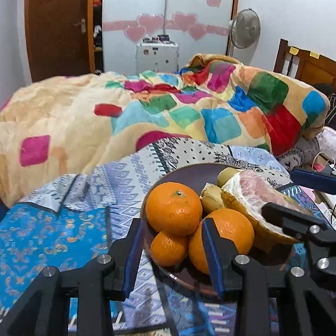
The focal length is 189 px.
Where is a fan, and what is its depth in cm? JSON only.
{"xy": [244, 30], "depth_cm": 118.6}
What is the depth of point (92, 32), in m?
1.280
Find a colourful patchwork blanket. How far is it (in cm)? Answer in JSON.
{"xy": [173, 116], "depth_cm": 50.8}
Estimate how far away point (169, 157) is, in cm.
35.7
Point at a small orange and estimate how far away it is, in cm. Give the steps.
Position in the image: (169, 249)
Edge pixels: (149, 247), (187, 251)
Apparent size = √((187 - 149)² + (251 - 247)²) = 38 px
Real size ≈ 3.4 cm
Depth = focal length × real size / apparent size = 189 × 3.4 / 38 = 16.9 cm
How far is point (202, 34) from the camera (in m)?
1.569
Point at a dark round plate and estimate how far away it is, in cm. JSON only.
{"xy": [189, 171], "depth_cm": 27.9}
